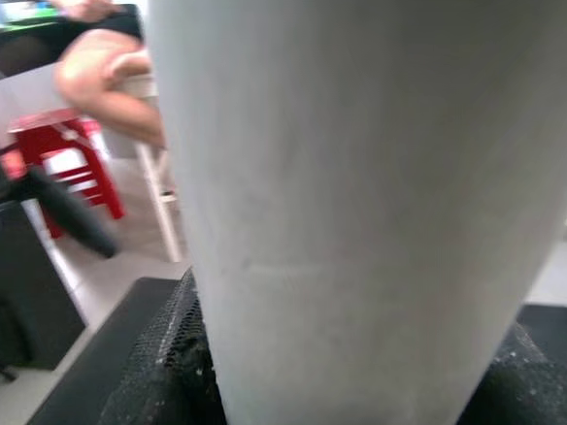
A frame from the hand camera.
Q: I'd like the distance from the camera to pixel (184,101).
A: 5.0 cm
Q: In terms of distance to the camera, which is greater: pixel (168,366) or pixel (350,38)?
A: pixel (168,366)
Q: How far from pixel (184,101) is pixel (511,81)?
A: 3.8 cm
